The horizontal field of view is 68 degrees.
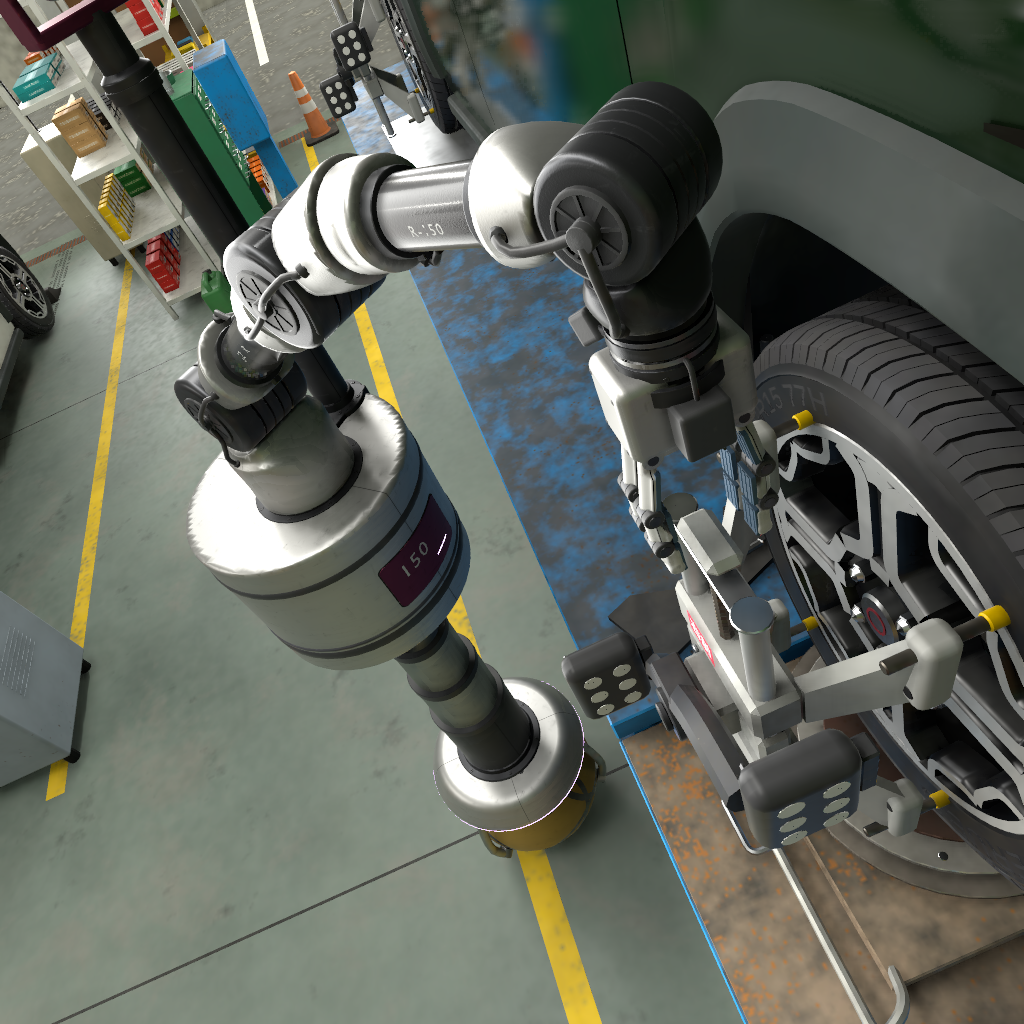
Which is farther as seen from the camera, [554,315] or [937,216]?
[554,315]

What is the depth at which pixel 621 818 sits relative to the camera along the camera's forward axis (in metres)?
1.914

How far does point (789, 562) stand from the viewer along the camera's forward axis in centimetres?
95.7

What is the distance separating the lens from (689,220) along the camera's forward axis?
36.8 centimetres

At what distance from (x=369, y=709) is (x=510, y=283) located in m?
1.345

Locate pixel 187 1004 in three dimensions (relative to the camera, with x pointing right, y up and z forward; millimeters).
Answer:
(-837, -1271, 1953)

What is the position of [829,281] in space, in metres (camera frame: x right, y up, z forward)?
(0.383, 0.278, 0.913)

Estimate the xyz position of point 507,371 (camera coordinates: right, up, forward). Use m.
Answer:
(-0.010, 0.313, 1.685)

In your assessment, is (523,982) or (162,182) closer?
(523,982)

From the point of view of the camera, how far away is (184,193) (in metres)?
0.865

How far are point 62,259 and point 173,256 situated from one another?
5.953ft

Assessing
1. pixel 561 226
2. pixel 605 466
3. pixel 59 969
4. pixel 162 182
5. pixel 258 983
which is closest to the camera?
pixel 561 226

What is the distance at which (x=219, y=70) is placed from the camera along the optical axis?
3.199m

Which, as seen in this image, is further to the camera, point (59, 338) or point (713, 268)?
point (59, 338)

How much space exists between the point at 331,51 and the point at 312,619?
780.7 cm

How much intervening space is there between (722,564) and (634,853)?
152.9 cm

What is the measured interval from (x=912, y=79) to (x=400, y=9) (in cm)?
222.3

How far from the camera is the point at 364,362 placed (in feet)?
11.846

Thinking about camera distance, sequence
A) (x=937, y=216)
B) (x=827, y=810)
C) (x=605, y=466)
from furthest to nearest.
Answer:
(x=605, y=466) → (x=827, y=810) → (x=937, y=216)

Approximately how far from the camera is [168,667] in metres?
2.734

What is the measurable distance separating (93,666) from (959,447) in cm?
307.4

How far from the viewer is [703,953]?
167.7 centimetres

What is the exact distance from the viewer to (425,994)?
1.796 meters
